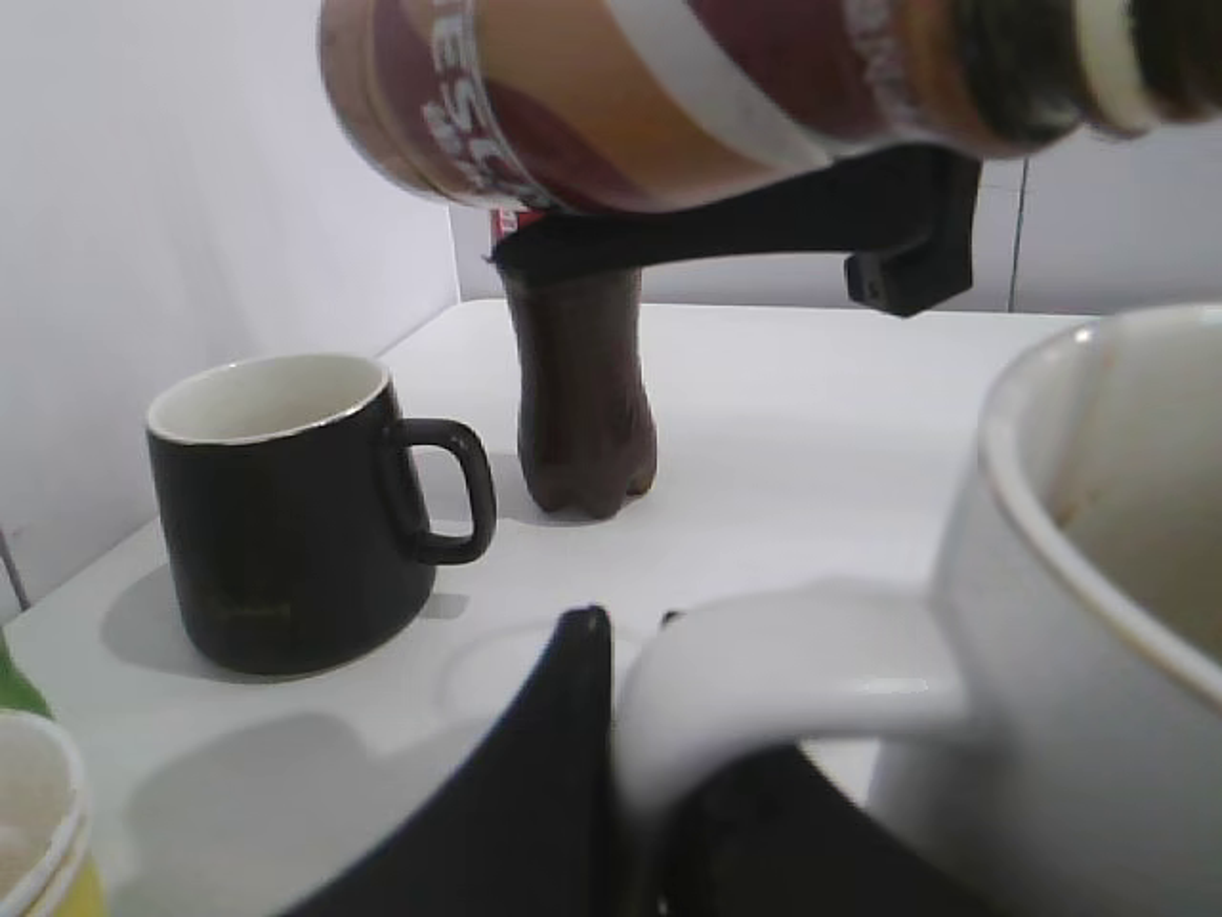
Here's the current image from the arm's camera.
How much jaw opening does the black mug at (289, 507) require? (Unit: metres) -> Around 0.109 metres, I'd say.
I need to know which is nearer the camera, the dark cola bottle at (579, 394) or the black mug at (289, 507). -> The black mug sits closer.
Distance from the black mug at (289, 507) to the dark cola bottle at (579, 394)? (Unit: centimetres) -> Roughly 12.9 centimetres in a straight line.
